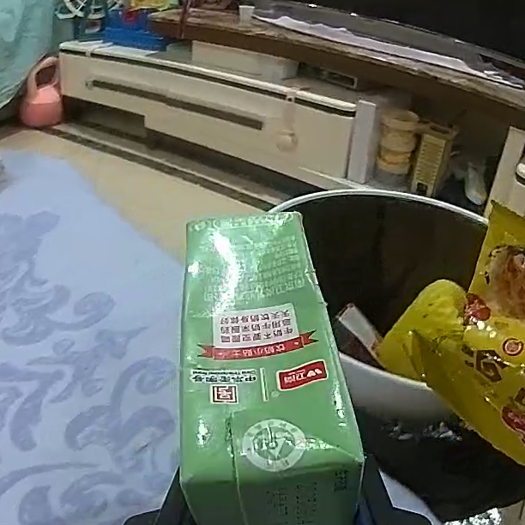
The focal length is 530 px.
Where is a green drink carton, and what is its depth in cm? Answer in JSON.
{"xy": [271, 455], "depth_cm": 8.6}
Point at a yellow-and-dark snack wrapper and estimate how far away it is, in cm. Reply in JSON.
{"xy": [500, 347], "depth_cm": 13.9}
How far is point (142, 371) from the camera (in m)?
0.241
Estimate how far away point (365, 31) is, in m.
1.208
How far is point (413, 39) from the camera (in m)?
1.156
